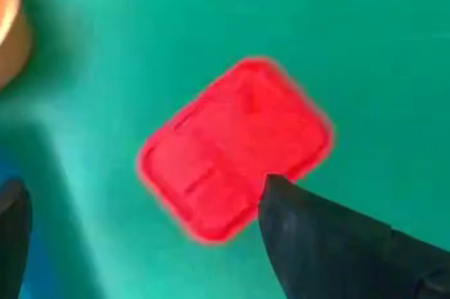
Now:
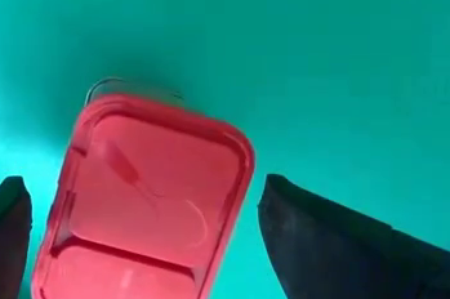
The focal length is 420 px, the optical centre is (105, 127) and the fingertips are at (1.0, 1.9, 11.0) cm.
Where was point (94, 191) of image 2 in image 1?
[218, 109]
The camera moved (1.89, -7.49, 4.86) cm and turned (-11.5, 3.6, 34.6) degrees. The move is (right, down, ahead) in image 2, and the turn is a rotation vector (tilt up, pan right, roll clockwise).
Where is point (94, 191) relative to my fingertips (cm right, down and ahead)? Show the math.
In image 1: (218, 109)
Lens distortion: small
Corrected for the turn = (218, 109) rotated by (11.5, -3.6, -34.6) degrees = (140, -27)
Shift in y = -27 - 191 = -218 px
Pixels from centre = -27 - 127 = -154 px
Depth = (focal length * move down - pixels from centre * move ahead) / shift = (420 * (-7.49) - (-154) * 4.86) / (-218) = (-3145.8 - (-748.44)) / (-218) = -2397.36 / (-218) = 11.0 cm
Right of the camera = (x - centre x) * depth / focal length = (94 - 105) * 11.0 / 420 = -0.3 cm
Down from the camera = (y - centre y) * depth / focal length = (191 - 127) * 11.0 / 420 = 1.7 cm
Offset = (right, down, depth) - fingertips = (-0.3, 1.7, 11.0) - (1.0, 1.9, 11.0) = (-1.3, -0.2, 0.0) cm
Between the fingers? yes
